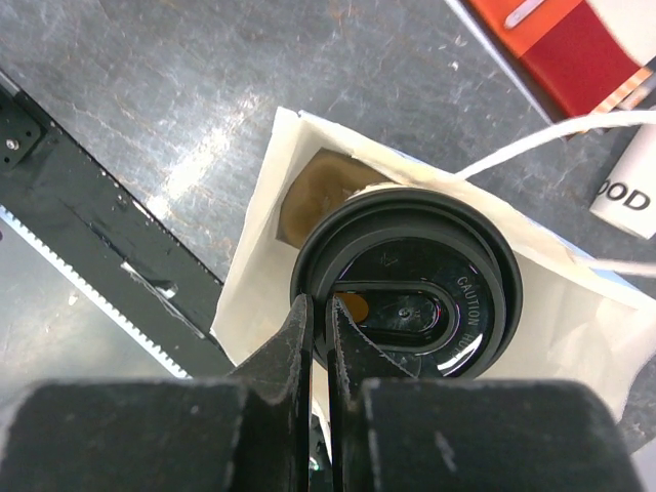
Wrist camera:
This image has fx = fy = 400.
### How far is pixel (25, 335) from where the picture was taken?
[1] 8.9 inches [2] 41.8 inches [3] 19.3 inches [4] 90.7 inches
[3] 19.3 inches

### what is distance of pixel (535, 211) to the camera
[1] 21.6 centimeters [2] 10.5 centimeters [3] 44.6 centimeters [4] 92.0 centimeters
[3] 44.6 centimeters

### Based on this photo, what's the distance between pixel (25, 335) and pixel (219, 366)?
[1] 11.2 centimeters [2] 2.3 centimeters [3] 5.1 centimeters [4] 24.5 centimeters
[4] 24.5 centimeters

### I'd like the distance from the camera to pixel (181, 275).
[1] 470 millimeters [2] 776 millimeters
[1] 470 millimeters

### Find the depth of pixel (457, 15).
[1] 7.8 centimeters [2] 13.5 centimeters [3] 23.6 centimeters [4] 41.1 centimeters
[4] 41.1 centimeters

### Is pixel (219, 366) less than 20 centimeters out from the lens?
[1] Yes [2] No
[2] No

